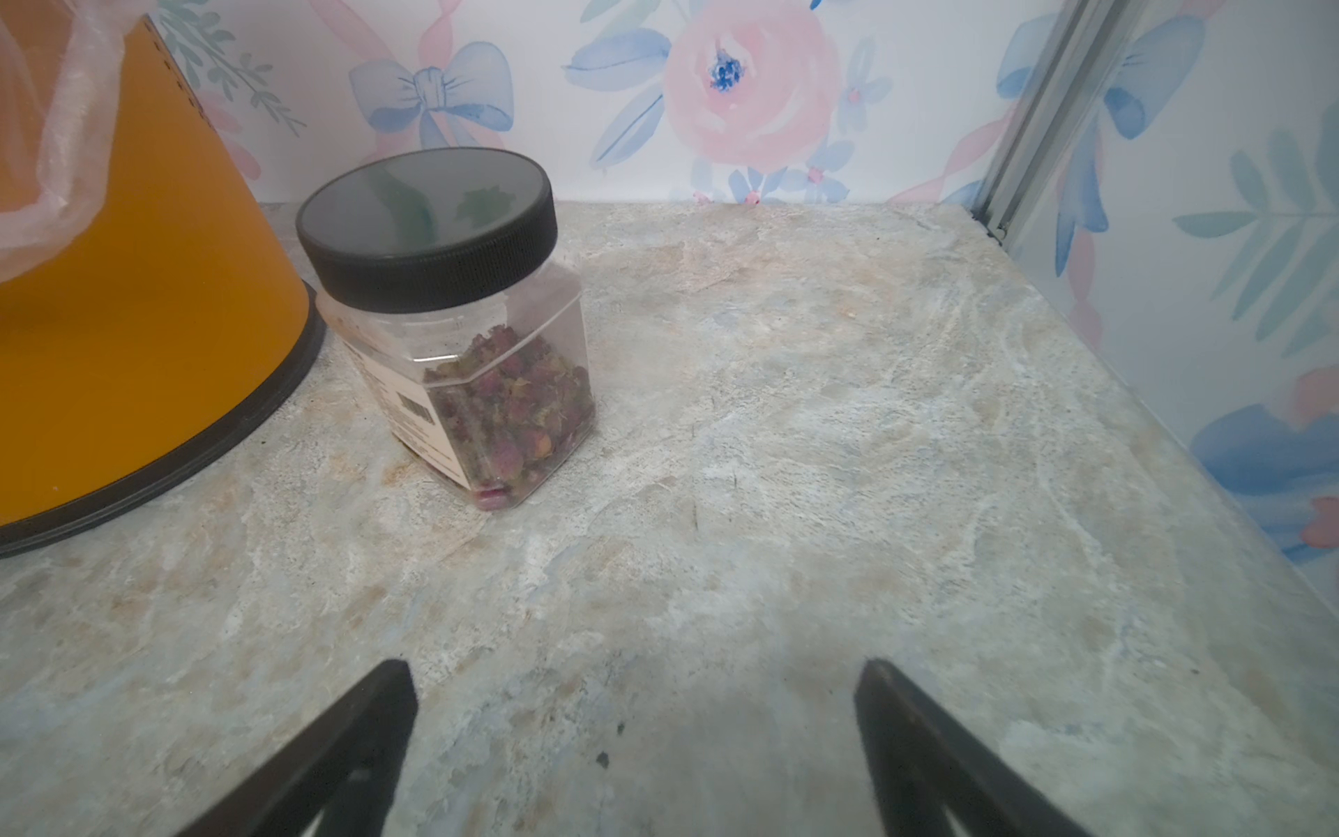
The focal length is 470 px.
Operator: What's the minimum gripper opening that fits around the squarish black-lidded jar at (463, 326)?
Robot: 8.5 cm
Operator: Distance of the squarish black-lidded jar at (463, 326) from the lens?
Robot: 15.5 cm
